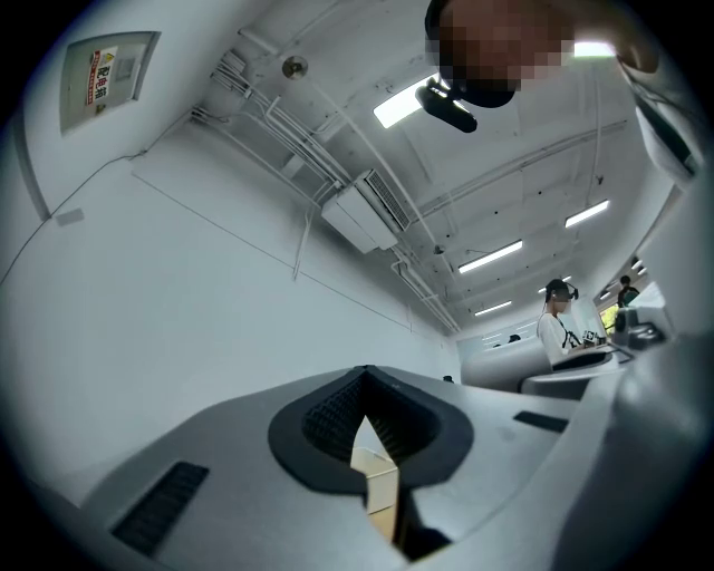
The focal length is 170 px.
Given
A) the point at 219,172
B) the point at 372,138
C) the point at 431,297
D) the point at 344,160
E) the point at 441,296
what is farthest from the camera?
the point at 441,296

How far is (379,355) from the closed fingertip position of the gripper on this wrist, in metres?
2.209

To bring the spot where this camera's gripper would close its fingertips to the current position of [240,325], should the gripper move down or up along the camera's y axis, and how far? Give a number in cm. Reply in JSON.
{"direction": "down", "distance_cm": 21.9}

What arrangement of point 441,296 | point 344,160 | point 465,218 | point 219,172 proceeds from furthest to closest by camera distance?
point 441,296, point 465,218, point 344,160, point 219,172

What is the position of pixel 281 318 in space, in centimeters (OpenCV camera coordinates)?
(-61.4, 26.8, 126.2)

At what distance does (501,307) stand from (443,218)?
437.6 centimetres

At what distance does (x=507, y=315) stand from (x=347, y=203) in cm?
610.2

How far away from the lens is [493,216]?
8.452 ft

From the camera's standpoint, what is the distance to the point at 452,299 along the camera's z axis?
5129 millimetres

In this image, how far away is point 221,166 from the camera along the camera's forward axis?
113.8cm

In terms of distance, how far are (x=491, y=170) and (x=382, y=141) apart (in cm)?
159.6

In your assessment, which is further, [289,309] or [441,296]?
[441,296]

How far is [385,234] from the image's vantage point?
6.928 feet

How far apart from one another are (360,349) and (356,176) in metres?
2.188

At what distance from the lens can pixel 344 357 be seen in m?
1.628

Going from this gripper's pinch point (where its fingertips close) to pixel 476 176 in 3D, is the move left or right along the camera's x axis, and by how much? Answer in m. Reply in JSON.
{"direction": "right", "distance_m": 1.659}

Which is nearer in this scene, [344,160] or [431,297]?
[344,160]

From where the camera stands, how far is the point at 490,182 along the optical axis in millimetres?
1837

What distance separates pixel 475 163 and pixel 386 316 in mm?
2580

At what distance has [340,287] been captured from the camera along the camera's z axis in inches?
78.16

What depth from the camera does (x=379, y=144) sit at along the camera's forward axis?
1642 millimetres

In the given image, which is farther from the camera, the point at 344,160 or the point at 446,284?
the point at 446,284

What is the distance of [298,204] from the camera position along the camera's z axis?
1882 mm

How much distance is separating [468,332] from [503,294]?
1.822 meters

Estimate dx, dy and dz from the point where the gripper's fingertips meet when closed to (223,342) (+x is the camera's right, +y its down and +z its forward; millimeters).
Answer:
(-856, 312, 752)

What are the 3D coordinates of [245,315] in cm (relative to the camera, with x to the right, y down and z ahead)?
(-79.2, 21.2, 104.7)

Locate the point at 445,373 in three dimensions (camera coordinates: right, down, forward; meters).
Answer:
(2.498, 2.535, 4.198)
